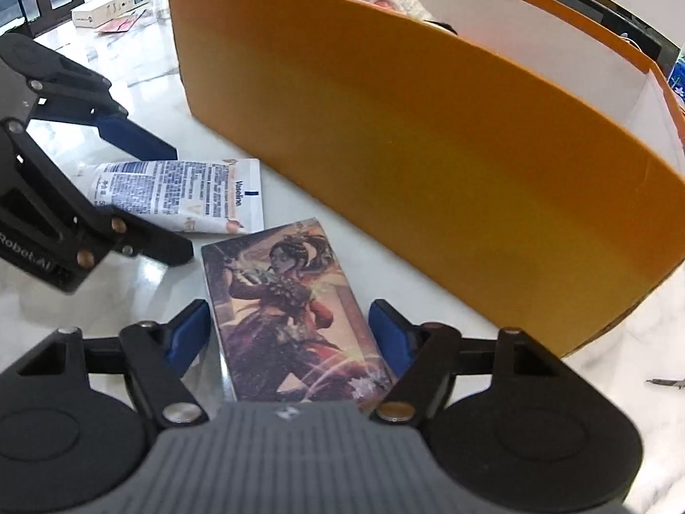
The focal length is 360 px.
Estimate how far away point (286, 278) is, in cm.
13.1
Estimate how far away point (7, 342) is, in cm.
13.8
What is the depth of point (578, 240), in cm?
10.1
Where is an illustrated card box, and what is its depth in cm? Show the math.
Pixel: (297, 321)
Opposite edges: (220, 342), (360, 309)
Span in pixels = √((360 - 220)² + (342 - 309)²) = 144 px
Actual span ≈ 4.9 cm
Depth = focal length × actual span / span in pixels = 360 × 4.9 / 144 = 12.3 cm
